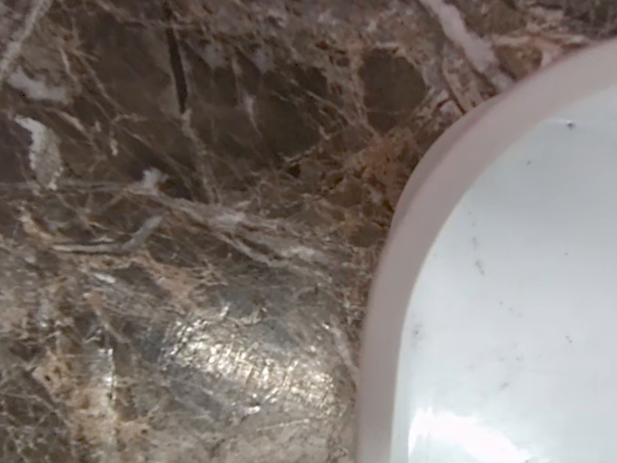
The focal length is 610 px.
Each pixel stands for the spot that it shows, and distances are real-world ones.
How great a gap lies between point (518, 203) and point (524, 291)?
0.90 inches

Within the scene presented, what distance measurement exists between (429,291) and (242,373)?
54 millimetres

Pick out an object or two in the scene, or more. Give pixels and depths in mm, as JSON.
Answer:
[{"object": "box", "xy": [589, 214], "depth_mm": 151}]

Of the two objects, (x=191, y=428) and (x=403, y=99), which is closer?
(x=403, y=99)

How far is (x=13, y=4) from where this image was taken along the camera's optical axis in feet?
0.480

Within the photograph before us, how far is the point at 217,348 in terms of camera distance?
16.4cm

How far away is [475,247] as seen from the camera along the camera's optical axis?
0.154 m

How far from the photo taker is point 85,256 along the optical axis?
15.9 centimetres

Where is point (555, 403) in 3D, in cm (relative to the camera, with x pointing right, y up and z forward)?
(7.1, -4.6, 16.4)

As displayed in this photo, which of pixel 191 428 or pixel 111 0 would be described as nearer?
pixel 111 0

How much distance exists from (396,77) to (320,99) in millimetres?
19

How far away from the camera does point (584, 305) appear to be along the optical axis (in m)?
0.157

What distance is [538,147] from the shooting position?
0.148 meters

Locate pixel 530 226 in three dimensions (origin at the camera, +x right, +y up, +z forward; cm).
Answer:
(5.8, 0.1, 15.3)

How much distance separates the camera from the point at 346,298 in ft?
0.525

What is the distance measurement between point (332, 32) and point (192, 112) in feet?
0.120

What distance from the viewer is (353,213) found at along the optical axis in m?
0.155
